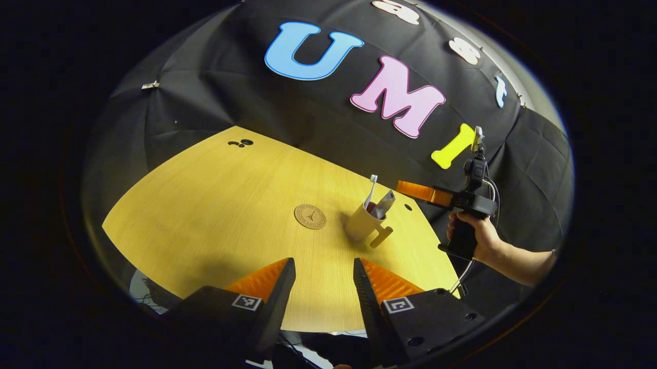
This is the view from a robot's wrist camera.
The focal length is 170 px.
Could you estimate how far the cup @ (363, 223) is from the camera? 0.395 m
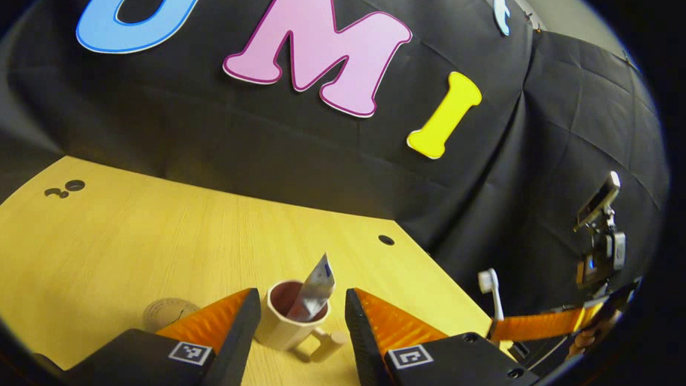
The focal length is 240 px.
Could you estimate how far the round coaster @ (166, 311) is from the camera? 0.212 m
